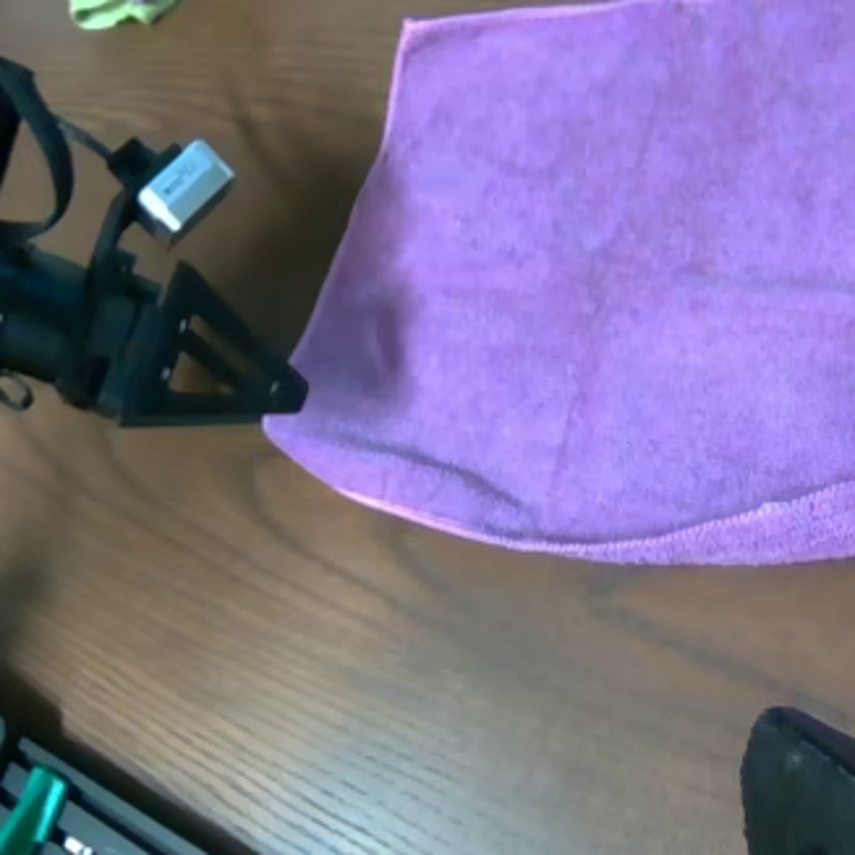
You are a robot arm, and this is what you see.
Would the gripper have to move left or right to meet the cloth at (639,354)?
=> right
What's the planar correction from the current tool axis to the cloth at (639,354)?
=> 13.4 cm right, 3.7 cm down
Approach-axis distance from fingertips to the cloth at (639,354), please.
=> ~28.5 cm
